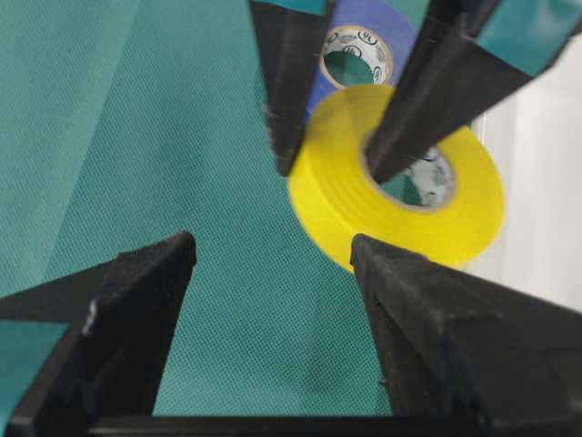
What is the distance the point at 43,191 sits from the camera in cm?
24.4

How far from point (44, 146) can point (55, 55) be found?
4.3 centimetres

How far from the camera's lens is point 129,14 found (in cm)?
27.6

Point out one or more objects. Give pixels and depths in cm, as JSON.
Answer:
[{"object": "blue roll", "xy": [360, 53], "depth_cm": 29.1}]

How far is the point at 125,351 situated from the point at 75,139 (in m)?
0.16

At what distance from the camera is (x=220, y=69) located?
0.28 m

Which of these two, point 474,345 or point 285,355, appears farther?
point 285,355

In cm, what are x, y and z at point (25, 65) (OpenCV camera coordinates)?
(-11.4, -7.1, 25.8)

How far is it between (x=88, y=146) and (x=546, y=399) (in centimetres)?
22.0

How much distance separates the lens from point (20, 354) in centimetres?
7.9

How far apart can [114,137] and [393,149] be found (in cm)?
13.9

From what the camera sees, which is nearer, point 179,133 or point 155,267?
point 155,267

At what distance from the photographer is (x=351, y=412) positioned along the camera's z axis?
0.803 feet

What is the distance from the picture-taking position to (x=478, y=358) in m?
0.08

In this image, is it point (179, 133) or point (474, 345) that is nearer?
point (474, 345)

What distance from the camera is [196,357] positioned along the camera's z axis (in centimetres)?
23.8

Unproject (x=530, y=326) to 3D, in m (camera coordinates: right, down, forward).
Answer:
(0.036, 0.015, 0.088)

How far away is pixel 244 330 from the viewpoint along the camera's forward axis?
0.805 ft
